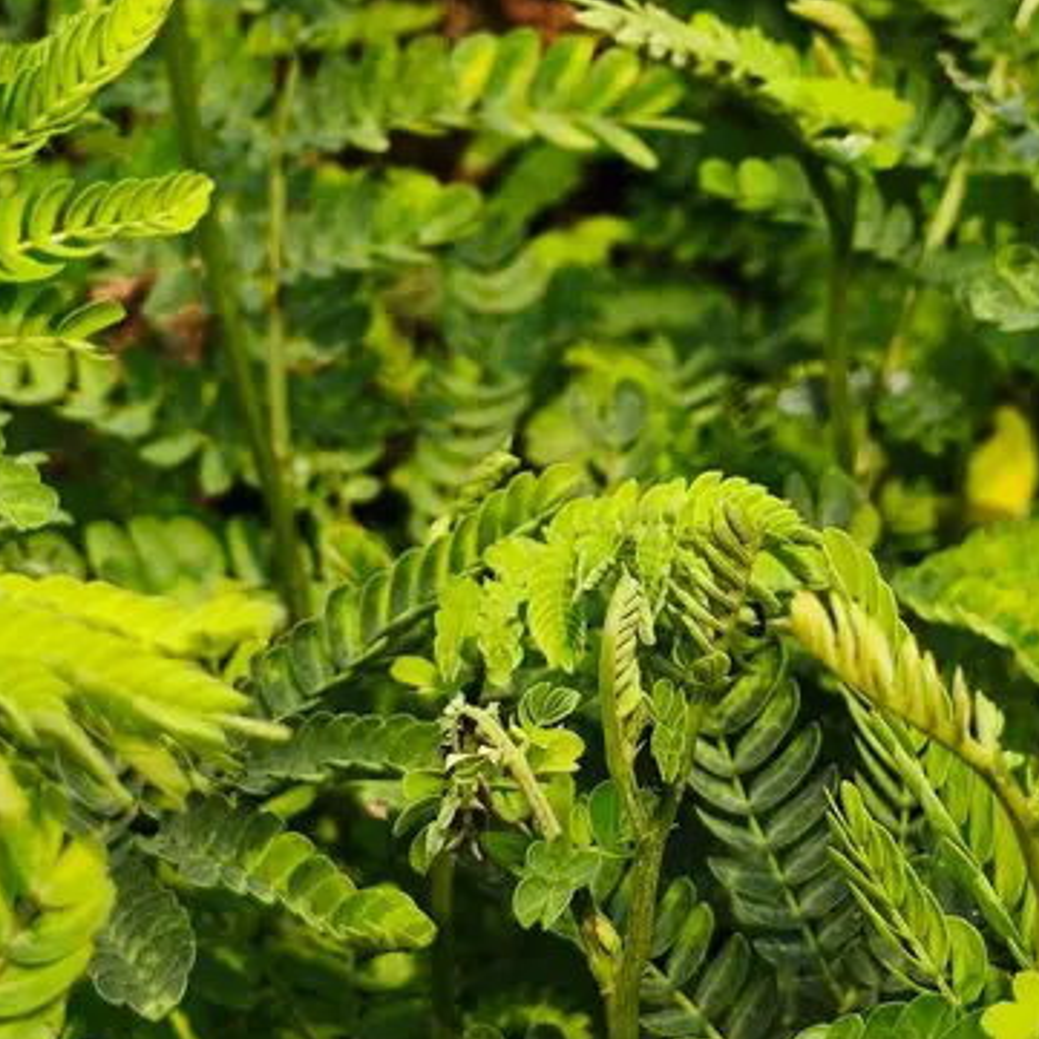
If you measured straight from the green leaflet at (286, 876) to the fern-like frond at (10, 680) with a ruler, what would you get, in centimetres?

approx. 7.3 centimetres

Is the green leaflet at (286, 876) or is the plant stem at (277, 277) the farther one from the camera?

the plant stem

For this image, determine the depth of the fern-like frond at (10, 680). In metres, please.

approx. 0.384 metres

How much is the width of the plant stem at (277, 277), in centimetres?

approx. 0.3 centimetres

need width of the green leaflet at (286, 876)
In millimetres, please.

approx. 11 millimetres

